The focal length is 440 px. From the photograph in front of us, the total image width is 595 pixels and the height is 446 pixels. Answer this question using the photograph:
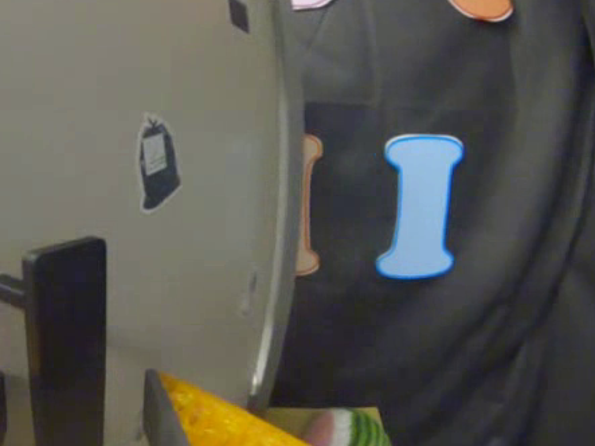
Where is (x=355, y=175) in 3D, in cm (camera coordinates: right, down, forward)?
(11.0, -9.5, 80.5)

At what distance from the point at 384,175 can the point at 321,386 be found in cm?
51.2

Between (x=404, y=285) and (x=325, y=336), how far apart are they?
0.652 feet

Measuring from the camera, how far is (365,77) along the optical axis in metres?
0.754

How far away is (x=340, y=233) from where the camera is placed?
32.86 inches

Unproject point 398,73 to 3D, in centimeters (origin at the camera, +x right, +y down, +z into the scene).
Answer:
(20.5, -28.7, 74.3)

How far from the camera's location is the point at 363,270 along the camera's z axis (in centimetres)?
84.6

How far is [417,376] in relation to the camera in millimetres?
883

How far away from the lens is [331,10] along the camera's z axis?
0.729 m

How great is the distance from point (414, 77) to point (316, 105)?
0.649ft

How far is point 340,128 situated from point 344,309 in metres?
0.388

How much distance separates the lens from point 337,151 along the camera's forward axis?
79.6cm

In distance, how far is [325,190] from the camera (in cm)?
82.0

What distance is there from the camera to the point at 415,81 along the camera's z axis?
0.743 metres

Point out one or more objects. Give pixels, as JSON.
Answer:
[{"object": "white shoe cabinet door", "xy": [77, 51]}, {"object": "small dark sticker", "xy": [156, 164]}]
